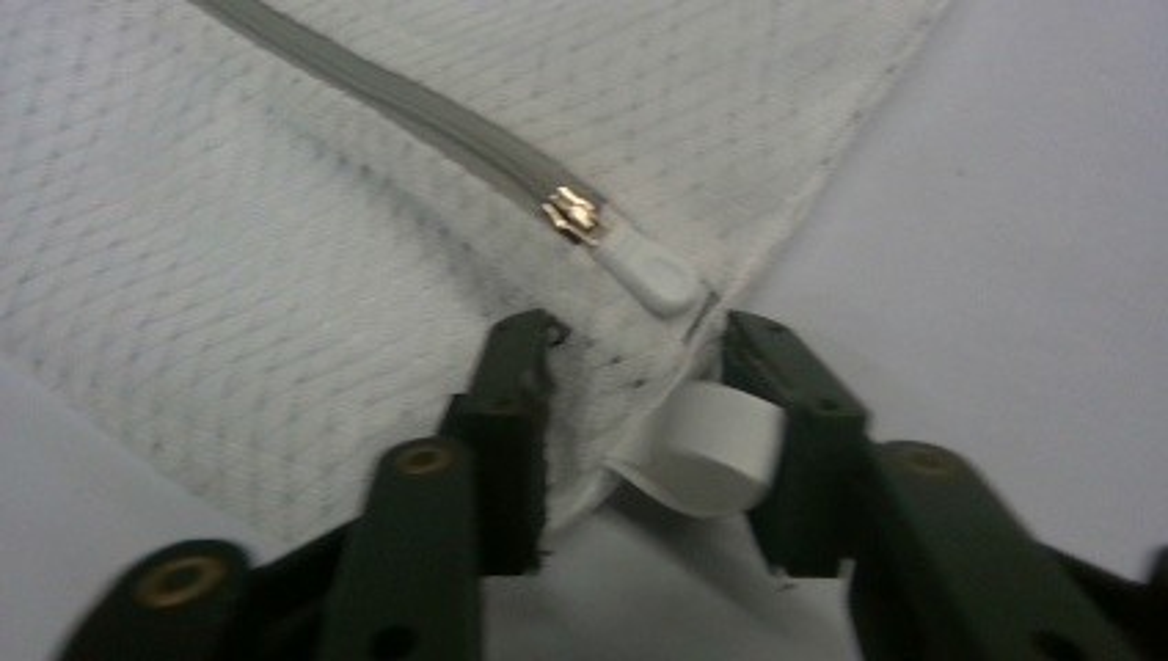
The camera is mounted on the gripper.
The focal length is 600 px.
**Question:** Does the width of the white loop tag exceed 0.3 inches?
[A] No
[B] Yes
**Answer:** [B]

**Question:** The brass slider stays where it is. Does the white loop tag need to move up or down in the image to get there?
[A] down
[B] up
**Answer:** [B]

